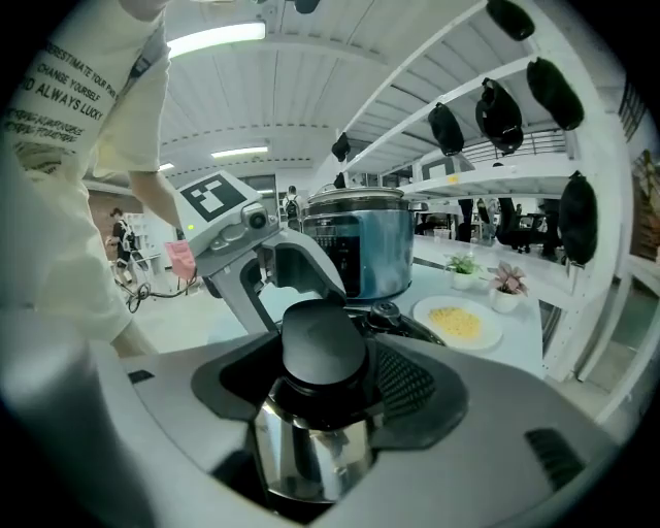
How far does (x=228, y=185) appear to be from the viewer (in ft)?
0.494

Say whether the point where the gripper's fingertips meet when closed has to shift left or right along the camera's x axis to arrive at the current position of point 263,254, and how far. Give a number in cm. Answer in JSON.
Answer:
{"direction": "left", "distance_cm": 7.0}

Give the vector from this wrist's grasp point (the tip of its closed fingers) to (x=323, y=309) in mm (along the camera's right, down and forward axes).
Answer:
(4, -18, 0)

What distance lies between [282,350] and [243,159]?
212.39 inches

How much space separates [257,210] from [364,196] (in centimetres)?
16.9

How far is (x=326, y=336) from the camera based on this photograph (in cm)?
8.9

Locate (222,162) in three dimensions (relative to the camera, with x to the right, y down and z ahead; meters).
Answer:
(-3.087, -2.868, 3.639)

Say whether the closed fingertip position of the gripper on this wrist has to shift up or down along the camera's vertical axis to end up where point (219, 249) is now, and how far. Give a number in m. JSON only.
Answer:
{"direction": "up", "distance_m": 0.064}

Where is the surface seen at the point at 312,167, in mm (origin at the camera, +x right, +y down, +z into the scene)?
(-466, -3034, 4688)

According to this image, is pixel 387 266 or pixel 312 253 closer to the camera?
pixel 312 253

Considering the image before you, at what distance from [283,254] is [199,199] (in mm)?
109

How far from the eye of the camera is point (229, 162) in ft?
12.442

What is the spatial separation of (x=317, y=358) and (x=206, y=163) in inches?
212.26

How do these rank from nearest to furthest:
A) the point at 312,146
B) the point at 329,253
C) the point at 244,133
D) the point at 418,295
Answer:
1. the point at 329,253
2. the point at 418,295
3. the point at 244,133
4. the point at 312,146

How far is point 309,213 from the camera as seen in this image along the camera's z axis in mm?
282

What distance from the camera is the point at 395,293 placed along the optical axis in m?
0.281

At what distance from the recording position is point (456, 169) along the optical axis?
2.232ft

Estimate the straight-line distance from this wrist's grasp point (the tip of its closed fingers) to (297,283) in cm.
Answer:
11.3

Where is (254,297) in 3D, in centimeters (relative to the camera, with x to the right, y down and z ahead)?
(-6.6, 3.5, 13.3)

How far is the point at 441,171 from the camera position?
0.765m

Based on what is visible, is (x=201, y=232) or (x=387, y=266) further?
(x=387, y=266)

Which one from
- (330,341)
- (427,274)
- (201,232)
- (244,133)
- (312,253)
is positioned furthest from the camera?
(244,133)

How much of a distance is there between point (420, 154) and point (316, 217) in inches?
63.05

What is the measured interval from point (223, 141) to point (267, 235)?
4.058 meters

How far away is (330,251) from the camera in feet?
0.841

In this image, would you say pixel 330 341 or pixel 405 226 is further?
pixel 405 226

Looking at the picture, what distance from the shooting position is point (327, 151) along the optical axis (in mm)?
3851
